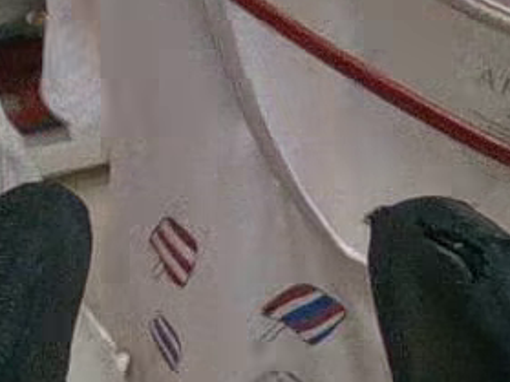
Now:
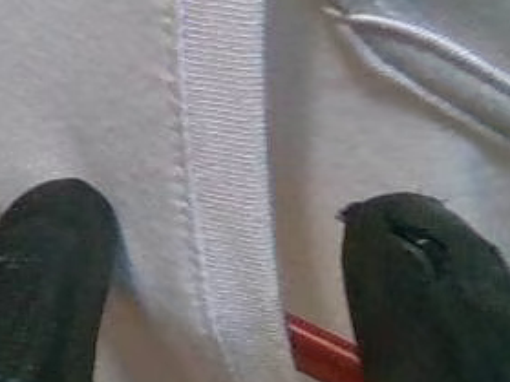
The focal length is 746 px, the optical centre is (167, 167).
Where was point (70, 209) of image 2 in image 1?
on the gripper
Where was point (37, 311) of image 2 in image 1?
on the gripper
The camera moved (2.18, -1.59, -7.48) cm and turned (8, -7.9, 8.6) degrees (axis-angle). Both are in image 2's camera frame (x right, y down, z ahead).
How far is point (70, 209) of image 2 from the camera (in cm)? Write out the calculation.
Match in image 1: it moves with the camera, so can't triangulate
Estimated depth ≈ 8.8 cm
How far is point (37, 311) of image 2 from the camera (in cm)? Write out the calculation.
Match in image 1: it moves with the camera, so can't triangulate
Estimated depth ≈ 7.0 cm
